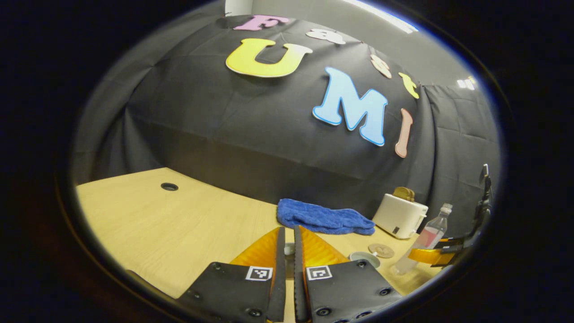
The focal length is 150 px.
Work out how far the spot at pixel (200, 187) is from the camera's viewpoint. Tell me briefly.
The spot at pixel (200, 187) sits 0.423 m from the camera.

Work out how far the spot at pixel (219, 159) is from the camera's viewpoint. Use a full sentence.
The camera is separated from the spot at pixel (219, 159) by 0.473 m.

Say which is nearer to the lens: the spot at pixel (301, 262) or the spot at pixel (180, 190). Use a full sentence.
Of the two, the spot at pixel (301, 262) and the spot at pixel (180, 190), the one nearest the camera is the spot at pixel (301, 262).

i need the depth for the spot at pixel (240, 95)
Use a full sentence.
The camera is separated from the spot at pixel (240, 95) by 0.450 m.

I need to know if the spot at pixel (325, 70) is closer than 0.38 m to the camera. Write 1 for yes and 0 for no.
0

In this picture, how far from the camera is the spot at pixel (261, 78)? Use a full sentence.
The spot at pixel (261, 78) is at a depth of 0.454 m.

